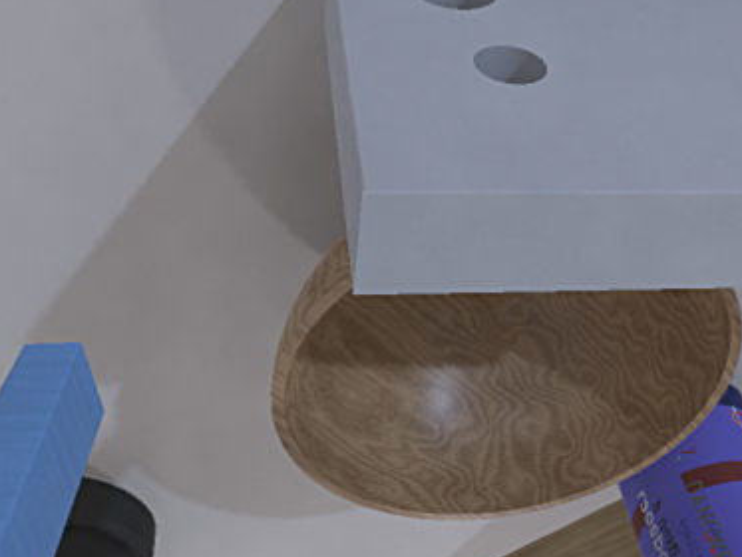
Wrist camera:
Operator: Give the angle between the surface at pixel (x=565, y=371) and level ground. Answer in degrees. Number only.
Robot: 53
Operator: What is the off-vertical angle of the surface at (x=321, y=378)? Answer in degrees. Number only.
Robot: 28
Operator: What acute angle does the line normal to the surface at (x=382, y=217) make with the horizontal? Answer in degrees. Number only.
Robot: 90
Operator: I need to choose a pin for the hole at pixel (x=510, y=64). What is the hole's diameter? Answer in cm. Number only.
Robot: 1.7
